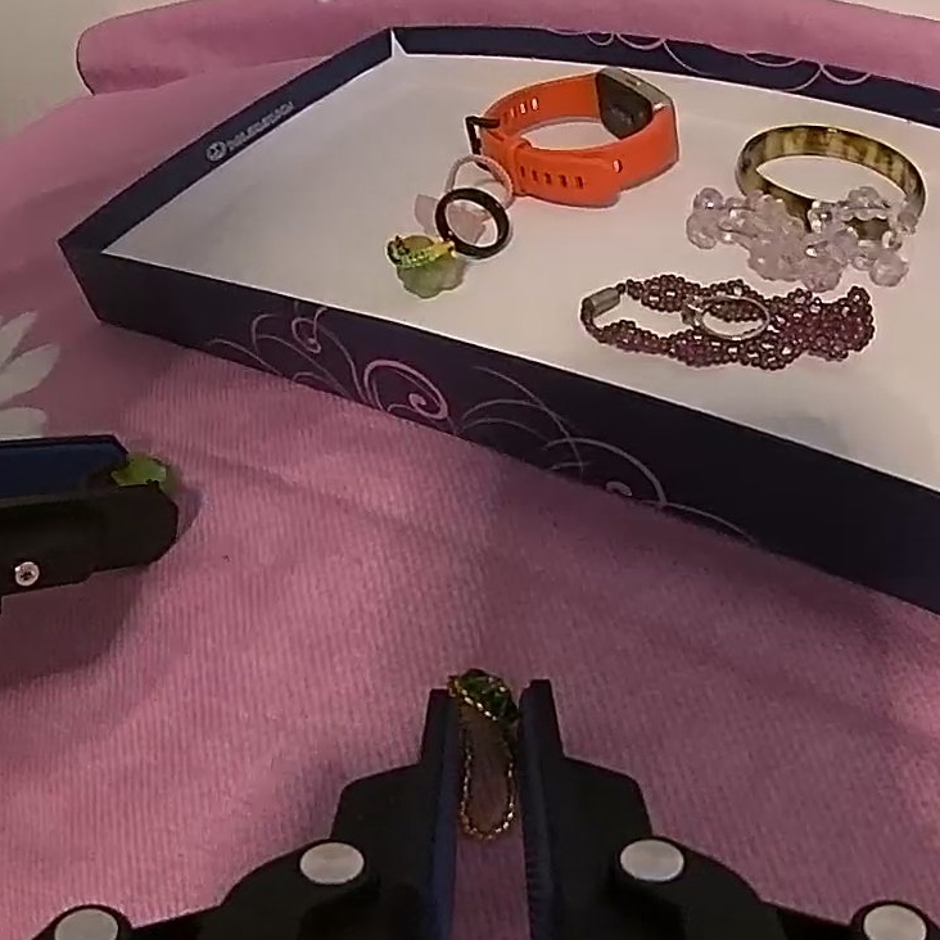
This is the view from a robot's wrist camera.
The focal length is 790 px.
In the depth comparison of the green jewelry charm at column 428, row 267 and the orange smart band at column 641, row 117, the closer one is the green jewelry charm.
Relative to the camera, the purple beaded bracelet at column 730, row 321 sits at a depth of 7.3 inches.
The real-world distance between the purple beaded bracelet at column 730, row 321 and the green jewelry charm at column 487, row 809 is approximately 5.1 inches.
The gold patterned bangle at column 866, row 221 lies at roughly 7.3 inches from the camera.
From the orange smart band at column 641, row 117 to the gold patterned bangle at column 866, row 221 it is 3.3 inches.
